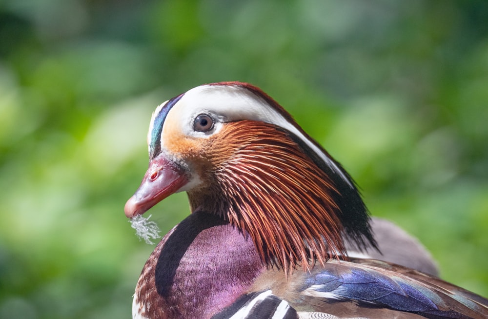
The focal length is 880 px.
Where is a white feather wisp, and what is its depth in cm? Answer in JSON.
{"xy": [145, 229], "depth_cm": 36.0}
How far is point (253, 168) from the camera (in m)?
0.364
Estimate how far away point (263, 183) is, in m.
0.366
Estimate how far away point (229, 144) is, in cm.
36.0
